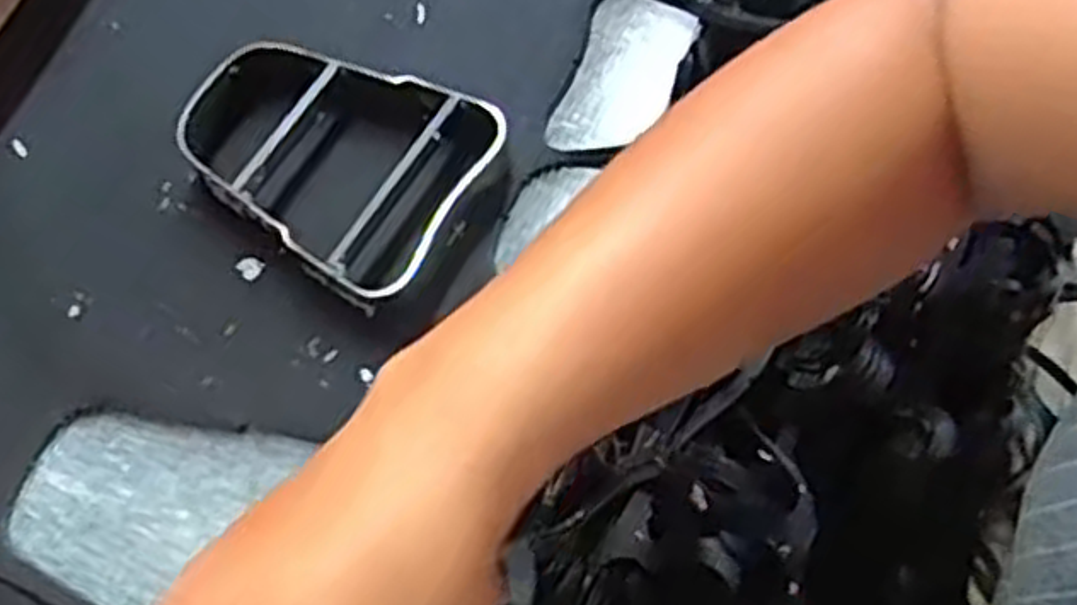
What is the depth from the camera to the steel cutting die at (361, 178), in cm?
51.5
